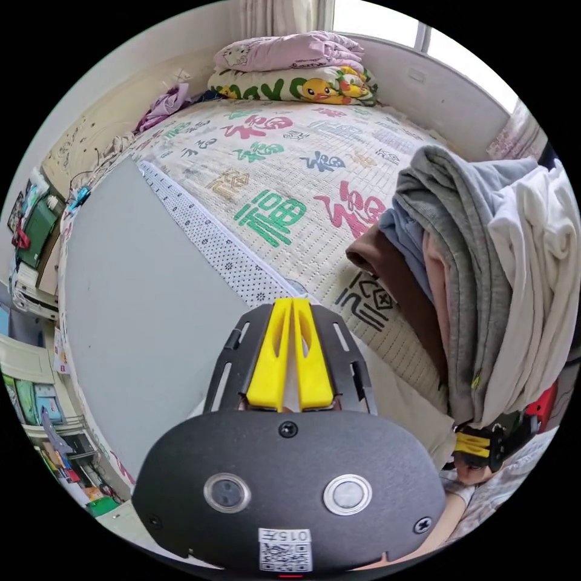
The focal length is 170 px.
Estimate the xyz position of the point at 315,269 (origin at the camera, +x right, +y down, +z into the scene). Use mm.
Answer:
(31, -35, 223)

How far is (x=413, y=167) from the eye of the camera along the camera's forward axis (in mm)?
91

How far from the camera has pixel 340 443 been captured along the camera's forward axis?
0.040 meters

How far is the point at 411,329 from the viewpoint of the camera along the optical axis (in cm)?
20.1

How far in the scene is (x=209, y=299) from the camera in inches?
8.12

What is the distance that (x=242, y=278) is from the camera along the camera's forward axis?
0.215m

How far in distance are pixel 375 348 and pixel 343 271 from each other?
109mm

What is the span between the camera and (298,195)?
26.0 cm

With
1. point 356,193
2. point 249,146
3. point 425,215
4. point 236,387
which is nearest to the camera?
point 236,387

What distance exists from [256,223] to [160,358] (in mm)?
242

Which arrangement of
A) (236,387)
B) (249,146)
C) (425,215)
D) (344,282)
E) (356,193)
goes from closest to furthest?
(236,387), (425,215), (344,282), (356,193), (249,146)

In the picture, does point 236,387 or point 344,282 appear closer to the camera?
point 236,387

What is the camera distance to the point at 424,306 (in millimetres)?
182

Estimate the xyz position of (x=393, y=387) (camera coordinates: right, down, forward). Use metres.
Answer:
(0.129, 0.118, 0.177)

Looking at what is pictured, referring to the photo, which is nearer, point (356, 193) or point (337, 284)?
point (337, 284)

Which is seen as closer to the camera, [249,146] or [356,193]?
[356,193]

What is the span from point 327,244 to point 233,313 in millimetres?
158

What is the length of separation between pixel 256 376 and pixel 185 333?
0.577 feet

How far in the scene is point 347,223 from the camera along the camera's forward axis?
0.245 meters

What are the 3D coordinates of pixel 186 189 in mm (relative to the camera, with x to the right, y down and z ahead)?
(-223, -222, 274)

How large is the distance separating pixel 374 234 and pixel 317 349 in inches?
6.99

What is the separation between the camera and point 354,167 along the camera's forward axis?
288 mm

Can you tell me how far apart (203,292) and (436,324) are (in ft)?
1.037
